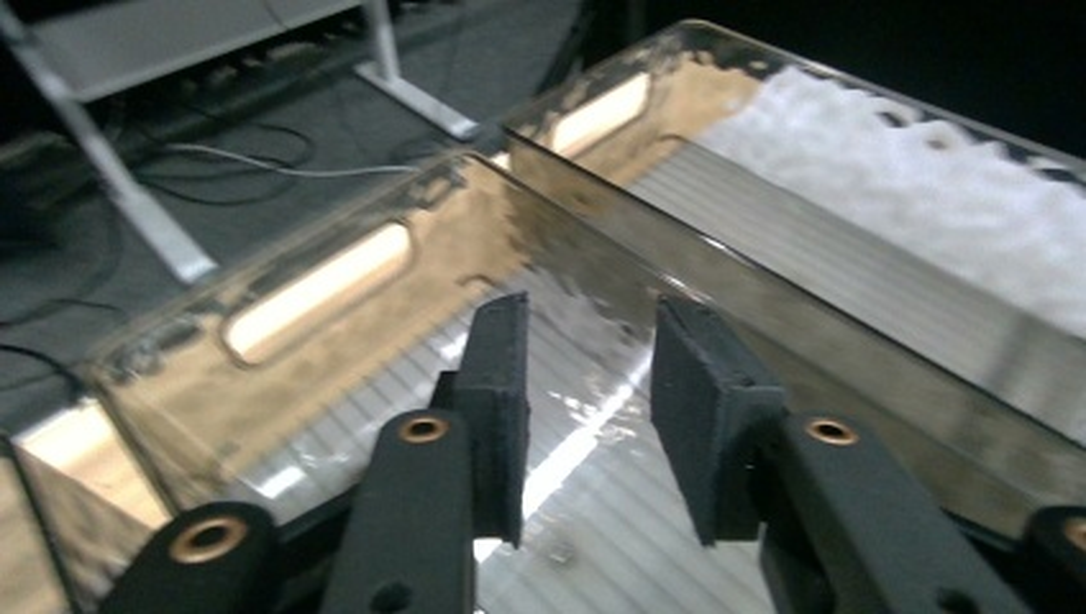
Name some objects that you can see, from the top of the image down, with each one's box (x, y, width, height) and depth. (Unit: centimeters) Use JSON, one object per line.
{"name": "white metal table leg", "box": [356, 0, 123, 141], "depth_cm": 149.6}
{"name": "white metal table leg", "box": [0, 0, 218, 284], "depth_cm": 112.1}
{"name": "clear plastic bin", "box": [505, 23, 581, 512], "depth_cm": 29.6}
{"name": "white bubble wrap", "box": [697, 67, 389, 271], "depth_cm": 27.1}
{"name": "clear plastic bin", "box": [87, 154, 996, 457], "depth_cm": 22.4}
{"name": "black cable", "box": [0, 200, 123, 130], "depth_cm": 117.9}

